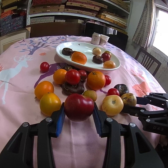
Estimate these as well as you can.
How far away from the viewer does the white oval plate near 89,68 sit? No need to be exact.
~0.20 m
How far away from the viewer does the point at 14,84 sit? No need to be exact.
~0.14 m
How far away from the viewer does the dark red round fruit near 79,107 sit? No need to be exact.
~0.09 m
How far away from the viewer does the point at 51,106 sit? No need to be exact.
~0.11 m
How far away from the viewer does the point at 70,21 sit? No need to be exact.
~1.03 m
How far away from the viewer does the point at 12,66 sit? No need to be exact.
~0.19 m
